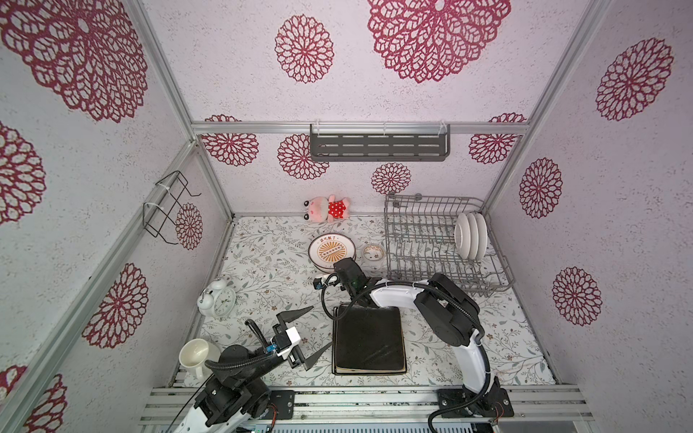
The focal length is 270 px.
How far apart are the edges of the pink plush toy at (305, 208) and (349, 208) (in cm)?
19.7
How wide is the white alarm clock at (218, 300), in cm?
11.0
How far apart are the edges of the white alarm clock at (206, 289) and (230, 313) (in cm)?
12.1
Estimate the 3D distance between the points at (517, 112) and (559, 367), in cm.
85.6
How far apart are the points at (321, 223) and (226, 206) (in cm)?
43.4
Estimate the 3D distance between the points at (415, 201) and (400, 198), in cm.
6.8
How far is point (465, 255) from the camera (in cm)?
99.2
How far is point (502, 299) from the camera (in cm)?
96.9
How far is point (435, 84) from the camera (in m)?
0.856
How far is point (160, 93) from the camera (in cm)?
82.8
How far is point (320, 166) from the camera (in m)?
1.094
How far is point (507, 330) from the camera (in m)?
0.898
